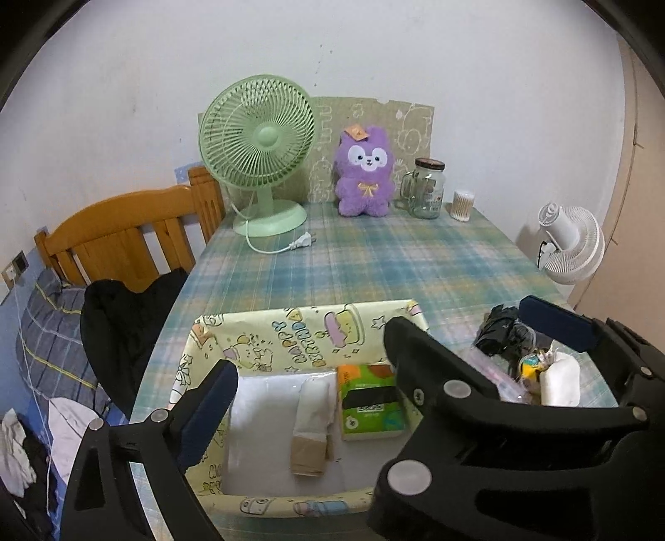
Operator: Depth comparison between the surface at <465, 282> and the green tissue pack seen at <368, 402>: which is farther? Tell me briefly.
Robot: Probably the surface at <465, 282>.
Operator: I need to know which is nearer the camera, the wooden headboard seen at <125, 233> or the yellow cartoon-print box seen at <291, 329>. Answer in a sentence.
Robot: The yellow cartoon-print box is closer.
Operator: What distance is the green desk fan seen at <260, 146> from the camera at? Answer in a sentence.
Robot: Its depth is about 14.0 inches.
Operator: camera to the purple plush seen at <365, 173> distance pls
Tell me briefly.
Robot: Roughly 20.5 inches.
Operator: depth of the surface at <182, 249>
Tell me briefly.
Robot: About 26.0 inches.
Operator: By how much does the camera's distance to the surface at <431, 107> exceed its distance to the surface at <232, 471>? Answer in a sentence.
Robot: It's 12.7 inches farther away.
